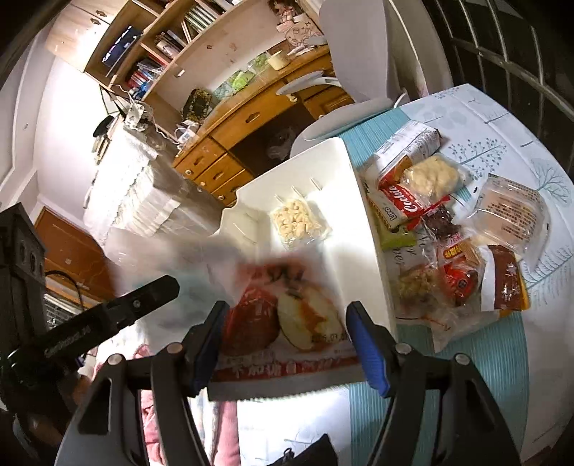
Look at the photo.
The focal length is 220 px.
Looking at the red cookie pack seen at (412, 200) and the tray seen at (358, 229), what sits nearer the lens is the red cookie pack.
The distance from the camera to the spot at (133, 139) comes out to 100 centimeters.
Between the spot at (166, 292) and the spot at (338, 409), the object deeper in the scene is the spot at (338, 409).
